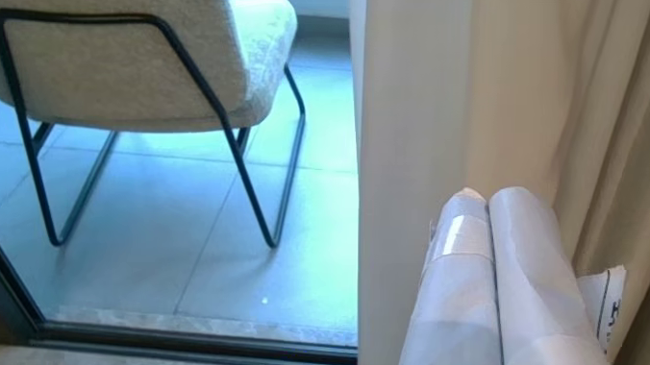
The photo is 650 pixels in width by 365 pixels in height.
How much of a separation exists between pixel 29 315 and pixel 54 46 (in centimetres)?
59.8

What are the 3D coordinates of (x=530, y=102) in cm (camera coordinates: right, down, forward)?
(17.2, -6.7, 49.9)

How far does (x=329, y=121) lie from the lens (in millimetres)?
2105

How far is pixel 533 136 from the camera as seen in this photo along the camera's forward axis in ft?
1.693

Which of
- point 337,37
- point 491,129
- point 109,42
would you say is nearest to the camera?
point 491,129

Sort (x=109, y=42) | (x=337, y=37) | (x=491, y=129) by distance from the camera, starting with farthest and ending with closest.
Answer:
(x=337, y=37)
(x=109, y=42)
(x=491, y=129)

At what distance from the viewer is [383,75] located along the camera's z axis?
1.903 feet

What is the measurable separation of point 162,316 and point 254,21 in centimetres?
81.9

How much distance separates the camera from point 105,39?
52.83 inches

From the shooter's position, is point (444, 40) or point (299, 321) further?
point (299, 321)

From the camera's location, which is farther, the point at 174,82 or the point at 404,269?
the point at 174,82

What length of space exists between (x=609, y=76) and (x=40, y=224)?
166.7cm

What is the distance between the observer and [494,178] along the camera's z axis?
21.29 inches

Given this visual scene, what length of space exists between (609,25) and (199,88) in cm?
106.9

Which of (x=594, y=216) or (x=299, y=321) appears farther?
(x=299, y=321)

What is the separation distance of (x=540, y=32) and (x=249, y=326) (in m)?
1.186

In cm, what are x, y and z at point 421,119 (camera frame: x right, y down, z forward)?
(9.2, -5.8, 57.4)

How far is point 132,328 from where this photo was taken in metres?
1.502

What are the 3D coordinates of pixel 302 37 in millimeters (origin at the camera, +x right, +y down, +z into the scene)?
(-66, -547, 2482)

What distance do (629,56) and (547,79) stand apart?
3.54 inches

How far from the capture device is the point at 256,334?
1480 millimetres

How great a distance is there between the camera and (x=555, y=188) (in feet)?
1.867

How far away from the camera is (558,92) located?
49.5cm
